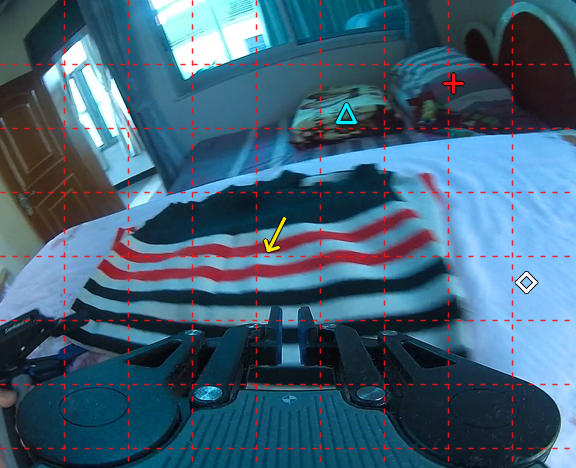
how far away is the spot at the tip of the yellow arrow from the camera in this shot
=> The camera is 284 millimetres from the spot at the tip of the yellow arrow.
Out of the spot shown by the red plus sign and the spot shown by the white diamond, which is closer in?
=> Looks like the spot shown by the white diamond.
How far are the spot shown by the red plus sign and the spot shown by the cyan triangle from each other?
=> I get 530 millimetres.
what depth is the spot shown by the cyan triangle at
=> The camera is 1081 millimetres from the spot shown by the cyan triangle.
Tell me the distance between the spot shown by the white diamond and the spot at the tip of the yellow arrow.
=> ~264 millimetres
